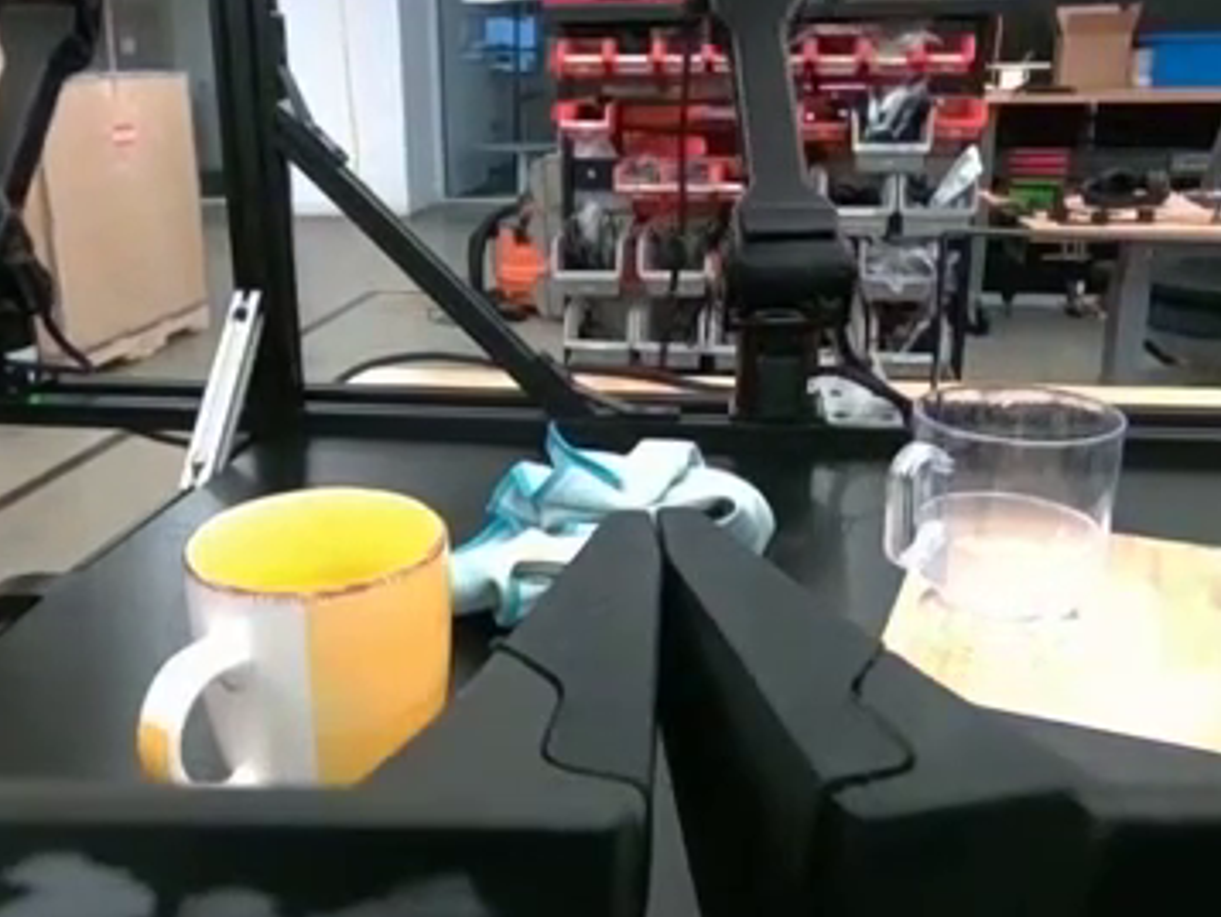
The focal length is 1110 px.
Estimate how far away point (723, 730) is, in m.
0.078
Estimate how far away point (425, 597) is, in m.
0.351
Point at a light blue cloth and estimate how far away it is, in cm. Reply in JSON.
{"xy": [562, 494], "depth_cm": 56.2}
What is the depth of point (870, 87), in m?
2.104
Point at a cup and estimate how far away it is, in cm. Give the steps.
Location: (312, 668)
Edge pixels: (195, 634), (448, 640)
Apparent size = sqrt((448 - 195)^2 + (640 - 634)^2) = 253 px
True size: about 7.9 cm
Depth = focal length * true size / apparent size = 1110 * 7.9 / 253 = 34.7 cm
